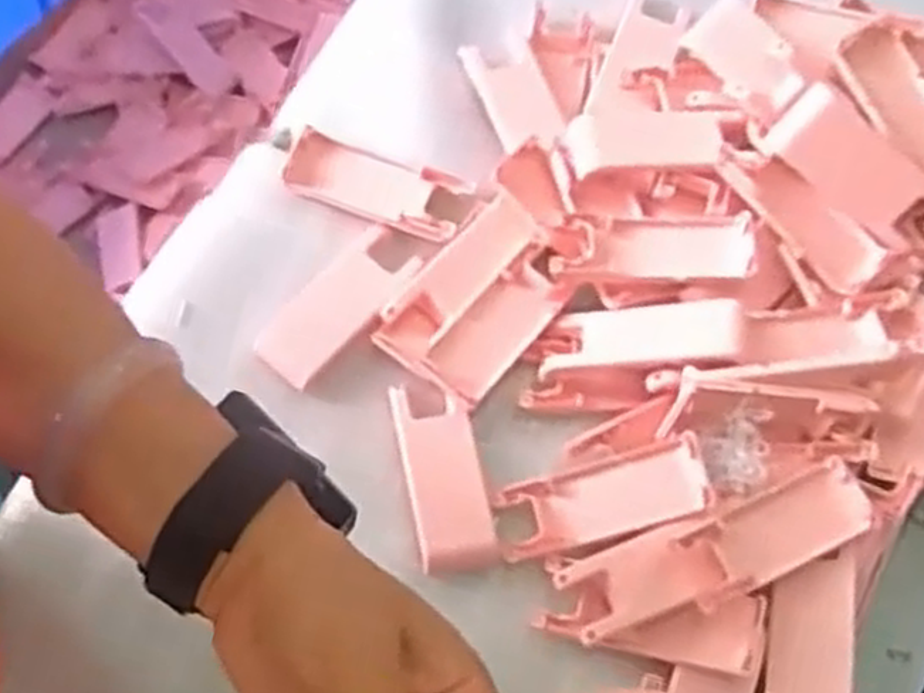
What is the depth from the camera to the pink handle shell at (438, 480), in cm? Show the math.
Edges: (403, 387), (442, 573)
Physical span across the line of sight: about 9.8 cm
Span in the image = sqrt((442 - 403)^2 + (573 - 387)^2) = 190 px
Focal length: about 1060 px
Depth = focal length * physical span / span in the image = 1060 * 9.8 / 190 = 54.7 cm
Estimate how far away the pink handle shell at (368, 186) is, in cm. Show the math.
Edges: (288, 155), (466, 218)
Physical span across the line of sight: about 10.6 cm
Span in the image = sqrt((466 - 288)^2 + (218 - 155)^2) = 189 px
Depth = focal length * physical span / span in the image = 1060 * 10.6 / 189 = 59.4 cm
